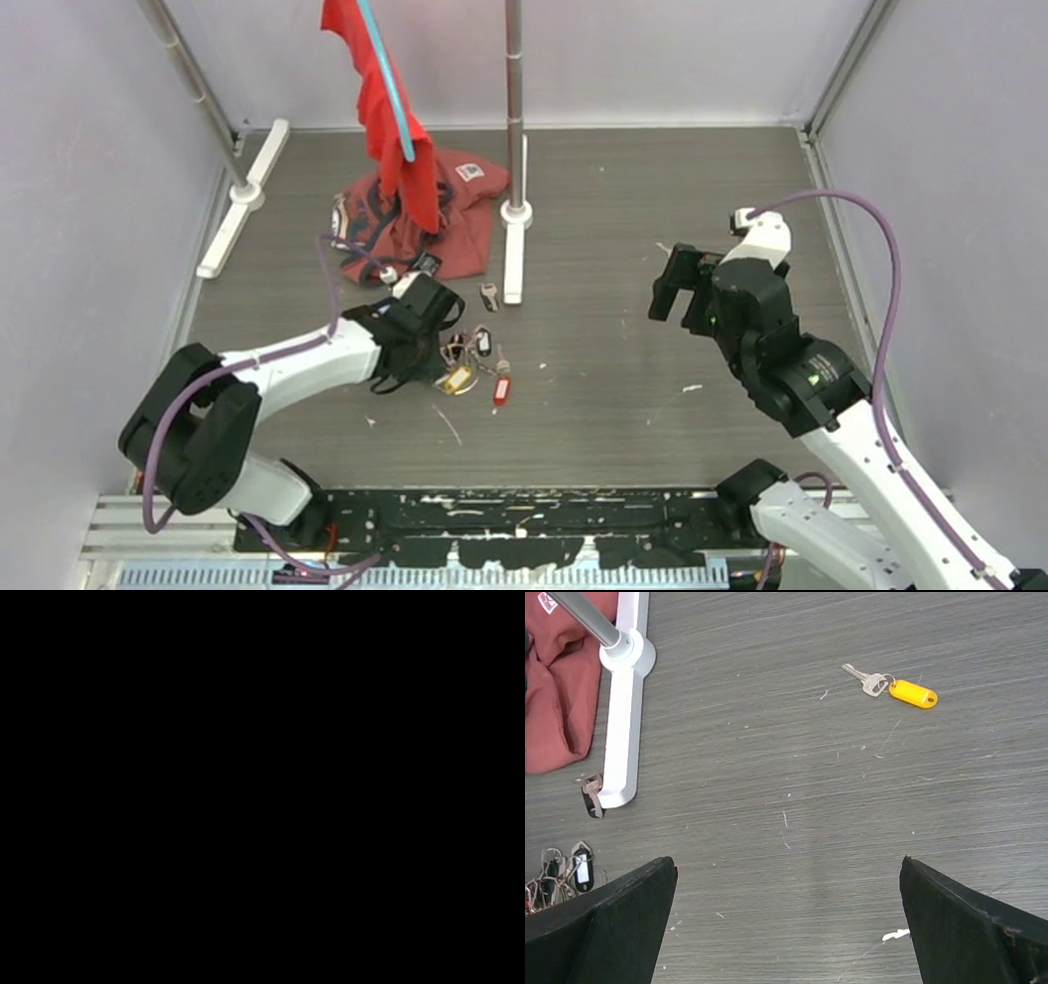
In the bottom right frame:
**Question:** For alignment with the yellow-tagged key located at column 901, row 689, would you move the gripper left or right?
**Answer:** The yellow-tagged key located at column 901, row 689? right.

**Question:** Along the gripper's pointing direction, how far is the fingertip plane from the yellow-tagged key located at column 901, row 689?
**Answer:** It's 0.264 m.

